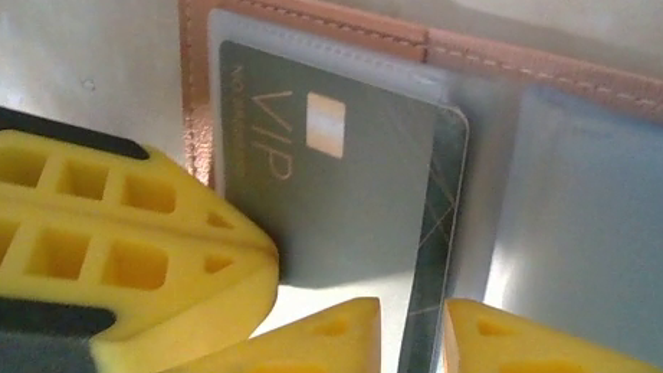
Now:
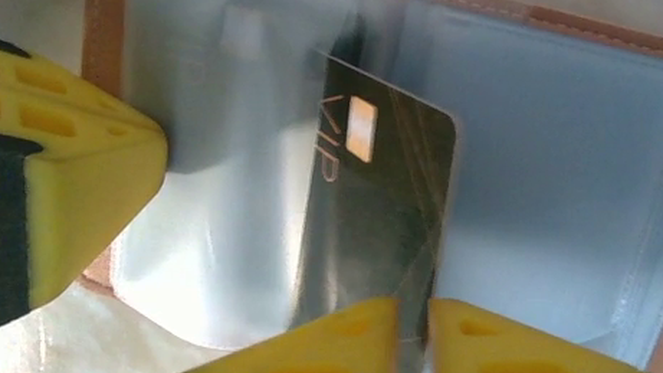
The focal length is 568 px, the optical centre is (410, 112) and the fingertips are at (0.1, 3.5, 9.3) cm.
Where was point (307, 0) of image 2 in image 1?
[390, 87]
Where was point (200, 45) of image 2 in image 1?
[284, 135]
